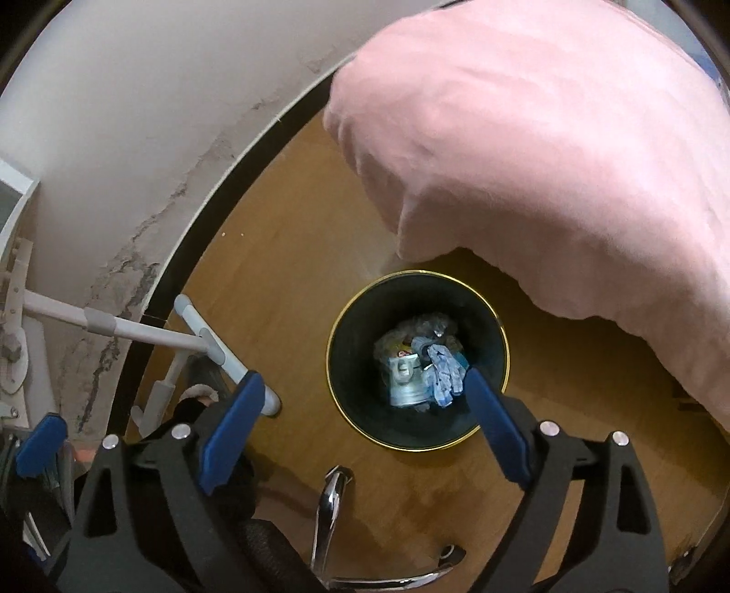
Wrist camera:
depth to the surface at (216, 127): 615 mm
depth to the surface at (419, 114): 240 mm
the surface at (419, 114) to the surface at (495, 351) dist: 318 mm
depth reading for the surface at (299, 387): 629 mm
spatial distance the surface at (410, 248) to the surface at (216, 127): 692 mm
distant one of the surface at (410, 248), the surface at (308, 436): the surface at (308, 436)
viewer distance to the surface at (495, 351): 363 mm
